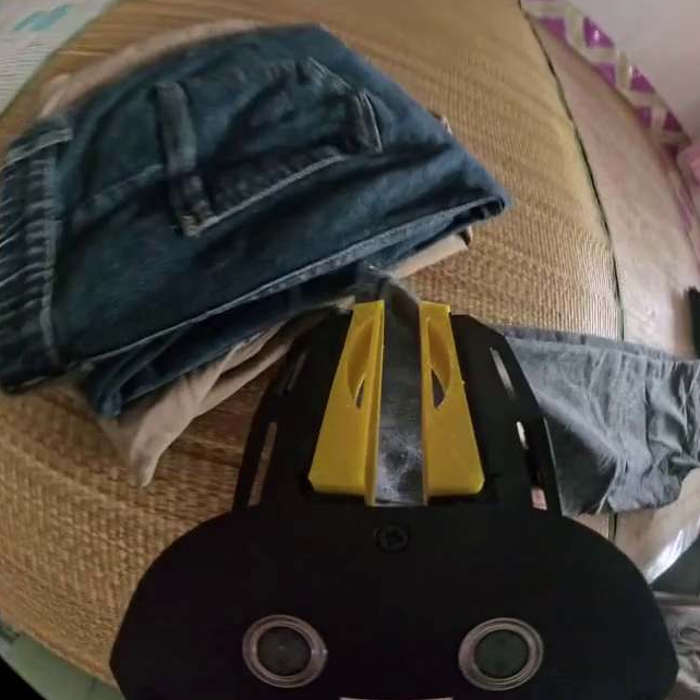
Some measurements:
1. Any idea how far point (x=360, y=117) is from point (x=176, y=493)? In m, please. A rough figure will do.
around 0.42 meters
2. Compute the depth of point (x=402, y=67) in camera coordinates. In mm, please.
around 413 millimeters
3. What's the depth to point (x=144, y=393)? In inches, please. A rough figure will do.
around 9 inches
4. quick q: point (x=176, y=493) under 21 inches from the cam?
yes
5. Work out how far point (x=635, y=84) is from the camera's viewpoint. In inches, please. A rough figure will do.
around 37 inches
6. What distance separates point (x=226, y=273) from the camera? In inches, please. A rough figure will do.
around 8 inches
